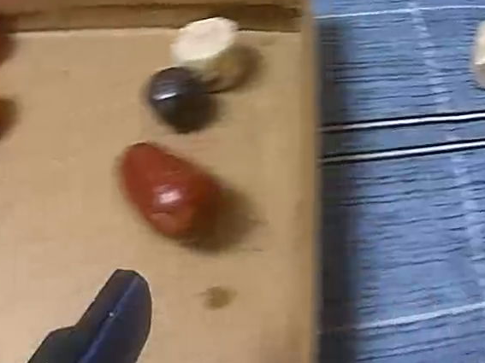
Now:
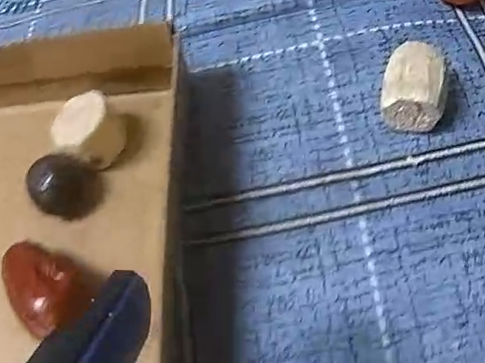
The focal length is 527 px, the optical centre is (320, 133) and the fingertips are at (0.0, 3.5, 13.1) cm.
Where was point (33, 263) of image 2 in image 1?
[159, 161]
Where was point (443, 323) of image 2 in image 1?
out of view
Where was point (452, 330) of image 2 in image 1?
out of view
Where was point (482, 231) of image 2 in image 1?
out of view
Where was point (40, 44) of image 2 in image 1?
out of view
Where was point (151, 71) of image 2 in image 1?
[268, 10]
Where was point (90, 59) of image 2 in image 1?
out of view
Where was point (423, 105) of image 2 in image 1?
out of view
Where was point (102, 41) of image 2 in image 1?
out of view
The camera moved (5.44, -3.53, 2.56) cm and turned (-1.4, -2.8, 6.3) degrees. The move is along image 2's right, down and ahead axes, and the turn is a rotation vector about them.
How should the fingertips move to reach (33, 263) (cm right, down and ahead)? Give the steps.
Same point in image 1: (159, 161)
Lens distortion: too large to triangulate
Depth: about 16.1 cm
Right of the camera: about -10.0 cm
Down from the camera: about 4.5 cm
Offset = (right, down, depth) - fingertips = (-10.0, 4.5, 16.1) - (0.0, 3.5, 13.1) = (-10.0, 1.0, 3.0) cm
Is that point where the fingertips would close? no
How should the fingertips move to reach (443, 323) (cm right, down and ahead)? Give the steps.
Same point in image 1: out of view, so can't triangulate
Depth: about 17.0 cm
Right of the camera: about 4.2 cm
Down from the camera: about 6.5 cm
Offset = (right, down, depth) - fingertips = (4.2, 6.5, 17.0) - (0.0, 3.5, 13.1) = (4.2, 3.0, 3.9) cm
Is that point where the fingertips would close? no
